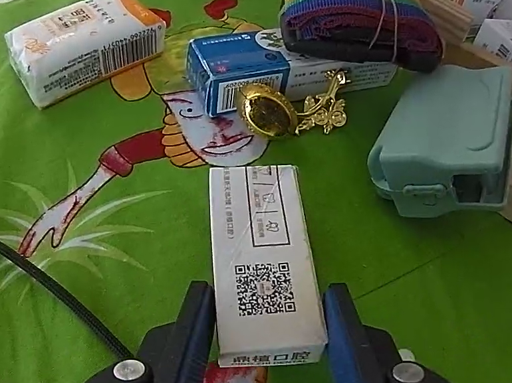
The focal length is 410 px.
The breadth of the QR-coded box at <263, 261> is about 3 centimetres.
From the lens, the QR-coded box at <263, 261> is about 11 centimetres away.
